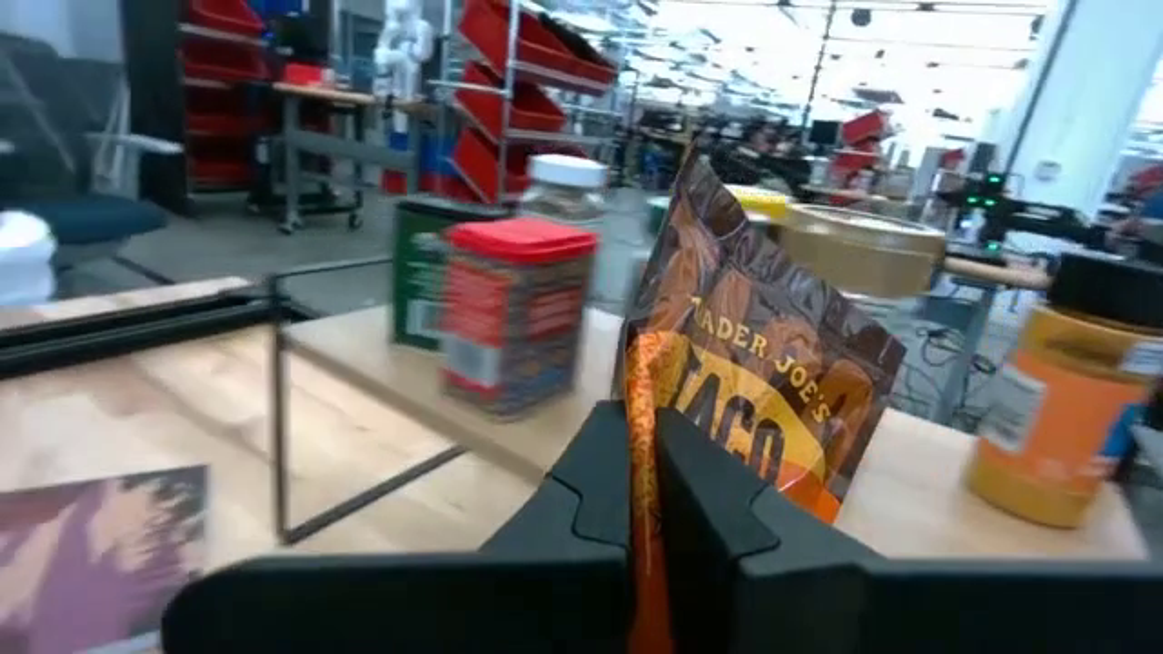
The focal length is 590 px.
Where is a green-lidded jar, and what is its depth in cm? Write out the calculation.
Location: (429, 215)
Edges: (429, 350), (454, 203)
Apparent size = √((454 − 429)² + (350 − 203)²) = 149 px
Actual size ≈ 8.1 cm
Distance from the camera = focal length × actual size / apparent size = 590 × 8.1 / 149 = 32.1 cm
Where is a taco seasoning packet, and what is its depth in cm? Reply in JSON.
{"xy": [753, 351], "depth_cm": 13.5}
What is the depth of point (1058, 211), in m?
2.127
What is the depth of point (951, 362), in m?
2.419
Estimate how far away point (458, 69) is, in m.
3.175
